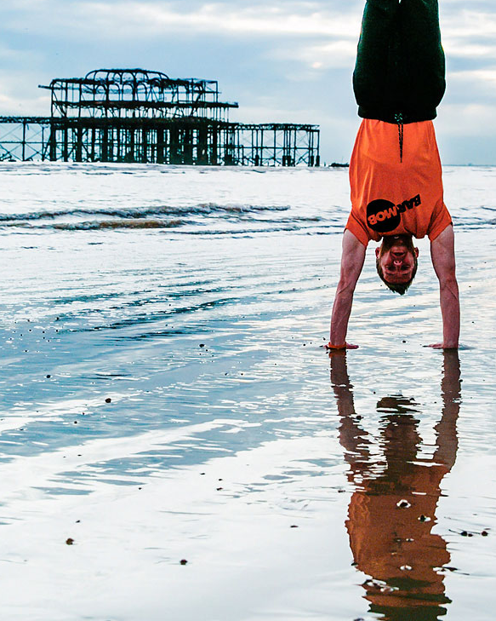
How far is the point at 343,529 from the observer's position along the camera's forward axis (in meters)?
2.92

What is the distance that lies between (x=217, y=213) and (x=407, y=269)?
14.7m

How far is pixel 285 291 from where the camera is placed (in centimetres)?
889

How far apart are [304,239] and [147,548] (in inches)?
509

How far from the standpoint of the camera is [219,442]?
12.8 feet

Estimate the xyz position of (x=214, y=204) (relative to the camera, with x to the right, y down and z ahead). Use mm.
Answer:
(-727, -2305, 21674)

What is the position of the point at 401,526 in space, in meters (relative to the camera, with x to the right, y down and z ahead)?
(0.46, 0.65, 2.96)

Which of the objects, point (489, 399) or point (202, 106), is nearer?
point (489, 399)

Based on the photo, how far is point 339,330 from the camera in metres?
6.15

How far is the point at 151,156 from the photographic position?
241 feet

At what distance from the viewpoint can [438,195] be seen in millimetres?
6032

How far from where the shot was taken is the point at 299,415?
4.44 meters

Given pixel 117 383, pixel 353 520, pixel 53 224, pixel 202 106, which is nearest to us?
pixel 353 520

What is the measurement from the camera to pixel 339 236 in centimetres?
1651

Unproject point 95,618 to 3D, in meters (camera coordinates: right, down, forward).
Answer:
(-0.35, 0.71, 2.27)

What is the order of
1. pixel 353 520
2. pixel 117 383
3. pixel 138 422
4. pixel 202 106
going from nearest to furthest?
pixel 353 520, pixel 138 422, pixel 117 383, pixel 202 106

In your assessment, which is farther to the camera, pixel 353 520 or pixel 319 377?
pixel 319 377

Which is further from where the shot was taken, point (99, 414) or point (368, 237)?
point (368, 237)

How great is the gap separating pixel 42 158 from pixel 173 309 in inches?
2863

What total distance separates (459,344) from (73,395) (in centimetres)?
278

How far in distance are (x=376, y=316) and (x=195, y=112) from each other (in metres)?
68.2

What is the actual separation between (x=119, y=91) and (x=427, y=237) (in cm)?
7000

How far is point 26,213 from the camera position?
59.7 feet
